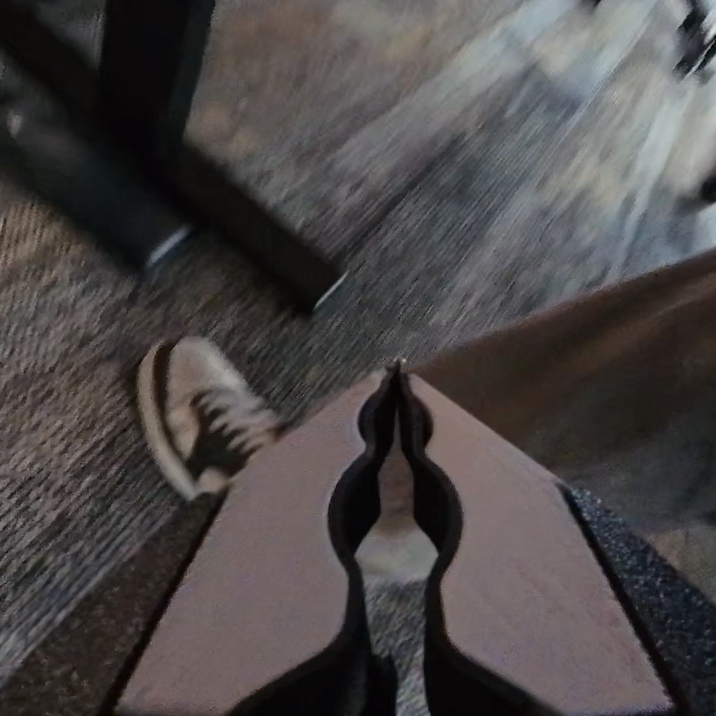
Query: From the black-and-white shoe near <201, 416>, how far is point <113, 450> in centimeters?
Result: 9.2 cm.
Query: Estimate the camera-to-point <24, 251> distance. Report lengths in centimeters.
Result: 62.4 cm.
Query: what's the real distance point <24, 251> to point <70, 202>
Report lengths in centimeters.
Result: 7.4 cm.
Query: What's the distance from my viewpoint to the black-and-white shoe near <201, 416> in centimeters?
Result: 53.3 cm.
